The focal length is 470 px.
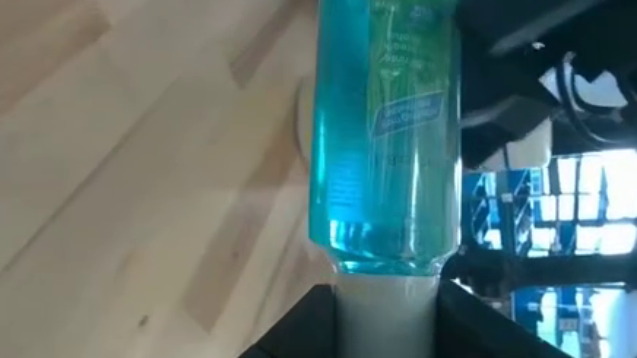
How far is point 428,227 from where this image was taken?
96 millimetres

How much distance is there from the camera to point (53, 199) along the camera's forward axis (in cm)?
21.3

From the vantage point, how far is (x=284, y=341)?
72 millimetres

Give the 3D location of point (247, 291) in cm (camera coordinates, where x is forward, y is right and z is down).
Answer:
(34.6, -5.2, 8.3)

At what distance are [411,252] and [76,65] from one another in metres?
0.201

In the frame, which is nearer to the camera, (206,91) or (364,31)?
(364,31)

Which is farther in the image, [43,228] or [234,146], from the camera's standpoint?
[234,146]

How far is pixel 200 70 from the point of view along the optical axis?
1.035ft

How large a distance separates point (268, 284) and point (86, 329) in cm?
16.6

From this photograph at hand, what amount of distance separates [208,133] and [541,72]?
0.214 m

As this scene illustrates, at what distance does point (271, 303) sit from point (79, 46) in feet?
0.747

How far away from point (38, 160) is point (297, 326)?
0.178 m

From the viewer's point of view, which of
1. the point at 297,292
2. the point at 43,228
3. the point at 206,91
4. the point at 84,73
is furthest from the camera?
the point at 297,292

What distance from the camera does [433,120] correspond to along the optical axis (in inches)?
3.91

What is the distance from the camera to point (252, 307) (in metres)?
0.350

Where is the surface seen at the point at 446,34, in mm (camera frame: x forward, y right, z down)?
(104, 28, -31)

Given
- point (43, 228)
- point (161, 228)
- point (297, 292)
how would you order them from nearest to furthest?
point (43, 228) → point (161, 228) → point (297, 292)

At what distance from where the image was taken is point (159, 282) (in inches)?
10.50

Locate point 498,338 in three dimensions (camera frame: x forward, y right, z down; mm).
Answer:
(71, 28, 25)

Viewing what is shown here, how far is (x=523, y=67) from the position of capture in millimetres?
163

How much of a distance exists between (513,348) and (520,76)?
0.117 metres

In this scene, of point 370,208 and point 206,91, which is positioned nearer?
point 370,208

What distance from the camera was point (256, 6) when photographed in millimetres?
387
